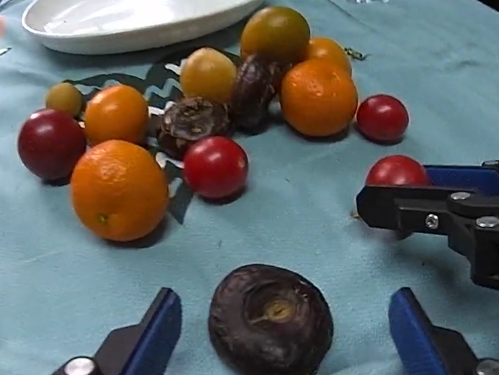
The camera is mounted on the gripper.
Prompt: Teleop here, how wide is the red tomato near [216, 166] so I can set the jaws?
Response: Best guess: 1.2 inches.

Prompt: Camera-to-white plate range?
Response: Somewhere near 13.9 inches.

Prompt: Between the yellow-green fruit near [65, 98] and the red tomato near [216, 166], which is nearer the lens?
Response: The red tomato is the nearer one.

